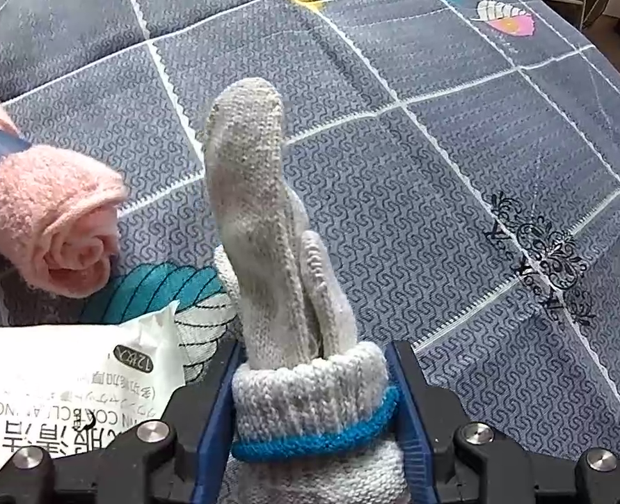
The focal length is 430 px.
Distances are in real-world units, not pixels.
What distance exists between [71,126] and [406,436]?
0.654 feet

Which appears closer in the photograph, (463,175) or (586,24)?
(463,175)

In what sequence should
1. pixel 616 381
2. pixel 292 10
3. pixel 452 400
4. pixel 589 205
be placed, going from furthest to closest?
1. pixel 292 10
2. pixel 589 205
3. pixel 616 381
4. pixel 452 400

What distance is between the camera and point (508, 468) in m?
0.066

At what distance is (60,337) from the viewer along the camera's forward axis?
108 mm

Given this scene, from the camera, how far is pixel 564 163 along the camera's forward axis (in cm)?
20.9

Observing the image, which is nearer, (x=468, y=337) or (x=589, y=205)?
(x=468, y=337)

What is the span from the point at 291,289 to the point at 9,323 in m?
0.124

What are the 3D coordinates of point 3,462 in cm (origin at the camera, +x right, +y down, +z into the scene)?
(-7.8, 5.5, 7.9)

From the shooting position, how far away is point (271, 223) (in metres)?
0.101

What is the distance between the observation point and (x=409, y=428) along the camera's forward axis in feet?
0.286

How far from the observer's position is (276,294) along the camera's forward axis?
101 mm

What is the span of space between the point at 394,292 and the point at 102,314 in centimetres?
11.3

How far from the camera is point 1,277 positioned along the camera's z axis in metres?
0.147

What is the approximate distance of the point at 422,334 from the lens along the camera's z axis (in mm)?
158

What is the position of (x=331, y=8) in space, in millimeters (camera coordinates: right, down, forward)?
(14, -161, 250)

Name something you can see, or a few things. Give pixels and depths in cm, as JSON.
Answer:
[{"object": "grey knit glove", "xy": [268, 225], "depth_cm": 10.1}, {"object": "rolled pink towel", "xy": [31, 198], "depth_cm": 11.9}, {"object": "grey checked quilt", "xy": [454, 170], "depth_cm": 19.9}]

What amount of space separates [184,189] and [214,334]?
2.52 inches
